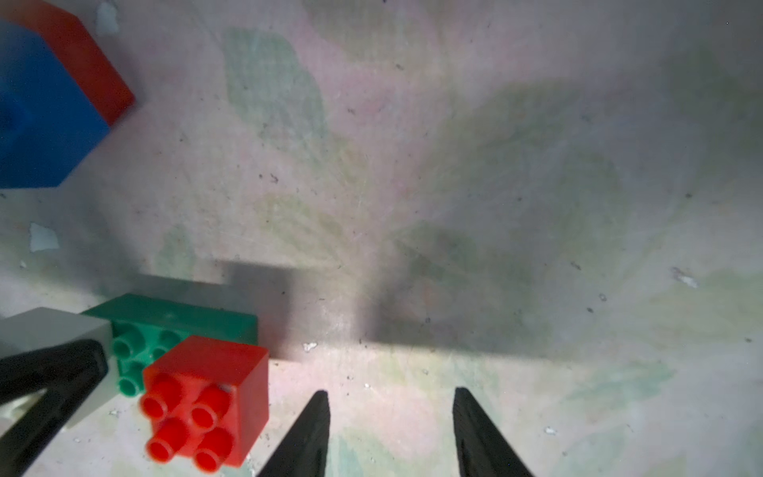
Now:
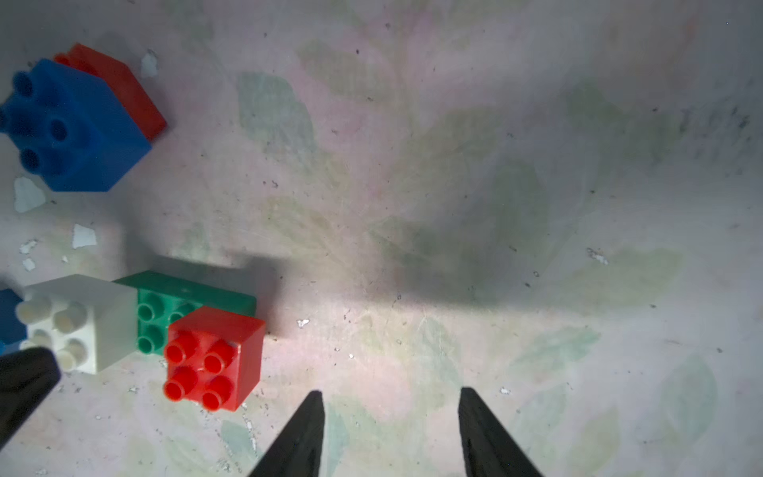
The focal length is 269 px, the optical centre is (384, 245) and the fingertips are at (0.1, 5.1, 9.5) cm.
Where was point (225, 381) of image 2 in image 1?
[222, 434]
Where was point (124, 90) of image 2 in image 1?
[72, 52]
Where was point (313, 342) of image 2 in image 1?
[322, 368]
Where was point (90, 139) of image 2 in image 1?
[12, 118]
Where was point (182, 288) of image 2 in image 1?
[165, 314]
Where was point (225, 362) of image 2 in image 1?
[218, 413]
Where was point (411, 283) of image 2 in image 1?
[444, 304]
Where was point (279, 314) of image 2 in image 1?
[282, 335]
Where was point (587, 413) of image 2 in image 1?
[648, 459]
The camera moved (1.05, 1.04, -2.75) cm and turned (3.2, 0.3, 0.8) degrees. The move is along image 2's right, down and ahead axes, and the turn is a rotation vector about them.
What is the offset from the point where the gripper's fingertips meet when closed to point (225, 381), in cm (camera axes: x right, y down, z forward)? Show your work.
Same point in image 1: (222, 434)
Lens distortion: small
With the camera's turn undone = (222, 434) rotated by (-3.2, -0.3, -0.8) degrees = (216, 460)
Parallax in y = 460 - 381 = 79 px
Pixels from centre = 460 - 245 = 215 px
Depth = (focal length · move down - pixels from centre · move ahead) / parallax = (269 · 1.04 - 215 · (-2.75)) / 79 = (279.76 - (-591.25)) / 79 = 871.01 / 79 = 11.0 cm
Right of the camera ≈ -6.6 cm
Down from the camera ≈ 5.2 cm
From the fingertips = (right, down, depth) - fingertips = (-6.6, 5.2, 11.0) - (0.1, 5.1, 9.5) = (-6.7, 0.1, 1.5) cm
Between the fingers? no
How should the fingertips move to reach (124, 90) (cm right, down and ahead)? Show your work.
Same point in image 1: (72, 52)
Lens distortion: small
With the camera's turn undone = (72, 52) rotated by (-3.2, -0.3, -0.8) degrees = (78, 77)
Parallax in x = 78 - 124 = -46 px
Pixels from centre = 78 - 384 = -306 px
Depth = (focal length · move right - pixels from centre · move ahead) / parallax = (269 · 1.05 - (-306) · (-2.75)) / (-46) = (282.45 - 841.5) / (-46) = -559.05 / (-46) = 12.2 cm
Right of the camera ≈ -11.9 cm
Down from the camera ≈ -6.6 cm
From the fingertips = (right, down, depth) - fingertips = (-11.9, -6.6, 12.2) - (0.1, 5.1, 9.5) = (-12.0, -11.7, 2.7) cm
Between the fingers? no
